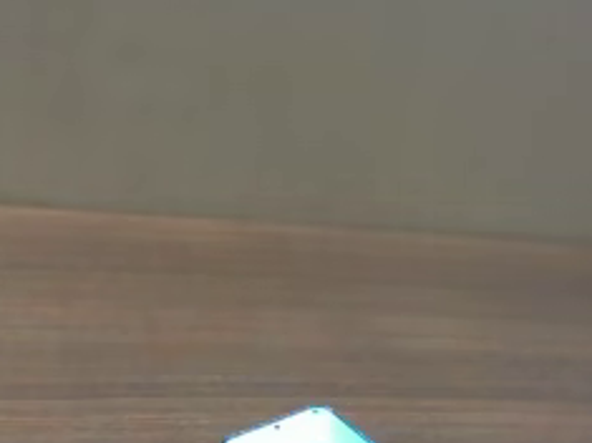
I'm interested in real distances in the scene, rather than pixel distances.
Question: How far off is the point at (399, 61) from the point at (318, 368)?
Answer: 257 millimetres

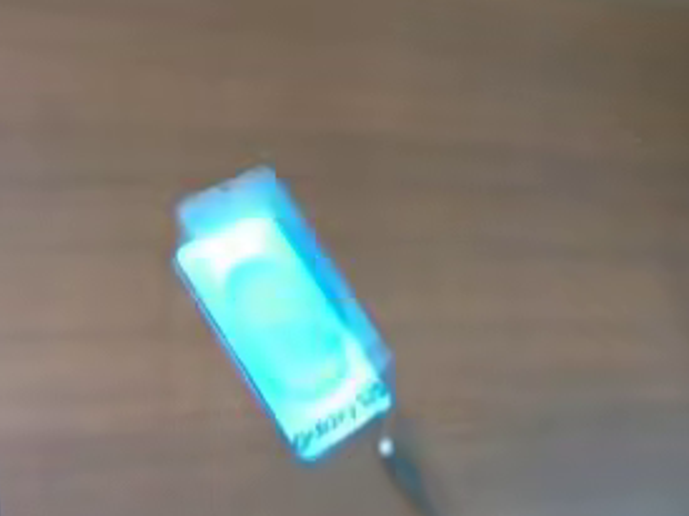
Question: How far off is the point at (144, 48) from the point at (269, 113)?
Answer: 93 millimetres

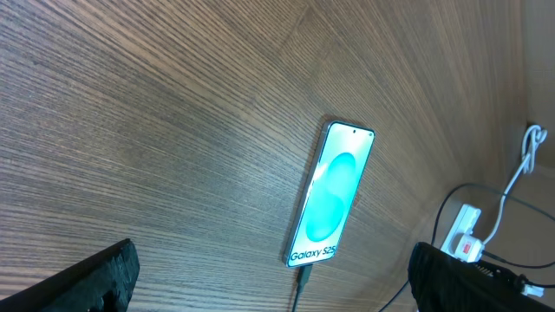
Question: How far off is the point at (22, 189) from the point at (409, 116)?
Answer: 342 millimetres

